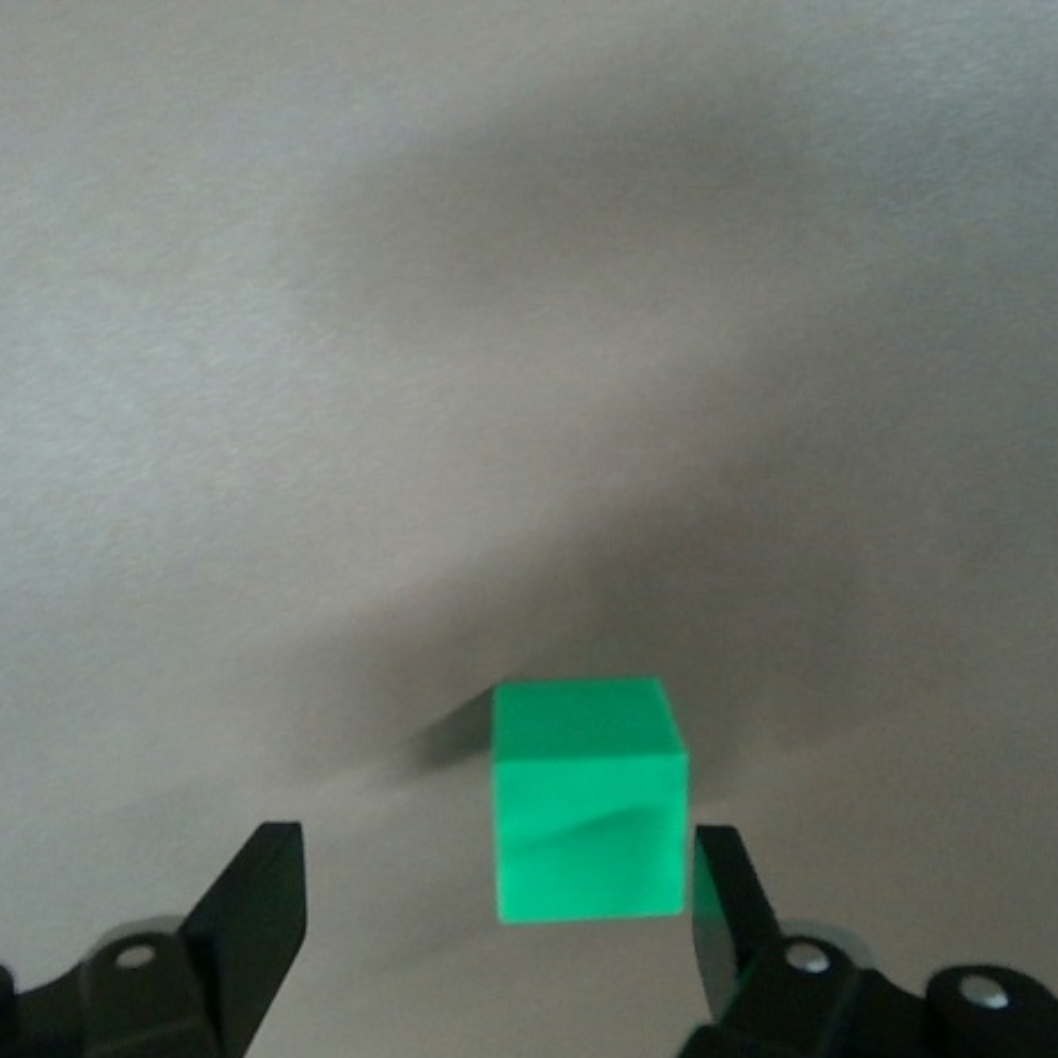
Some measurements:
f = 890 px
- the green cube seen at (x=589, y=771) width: 3.3 cm
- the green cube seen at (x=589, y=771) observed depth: 15.4 cm
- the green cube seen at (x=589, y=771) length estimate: 4.7 cm
